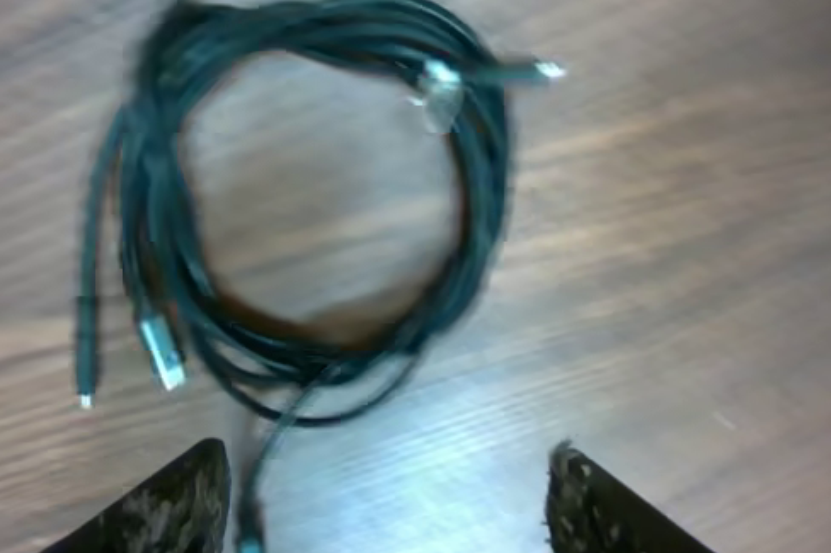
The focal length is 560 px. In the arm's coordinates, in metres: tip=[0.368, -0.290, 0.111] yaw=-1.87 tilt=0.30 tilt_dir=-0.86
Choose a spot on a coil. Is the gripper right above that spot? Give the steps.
Coil: pixel (310, 191)
Where the gripper would land: (342, 305)
Error right in the image ≈ -0.011 m
Error up in the image ≈ 0.043 m
Image right, in the arm's axes = (cos(yaw), sin(yaw)) = (cos(-1.87), sin(-1.87)) = (-0.295, -0.956)
Image up, in the arm's axes = (-sin(yaw), cos(yaw)) = (0.956, -0.295)
Move = error right × image right + error up × image up = -0.011 × (-0.295, -0.956) + 0.043 × (0.956, -0.295) = (0.044, -0.002) m
Goal = tip + move = (0.368, -0.290) + (0.044, -0.002) = (0.412, -0.292) m
Distance to move = √(0.044² + (-0.002)²) = 0.044 m
Lined up (within 0.02 m)? 0.044 ≥ 0.02, so no
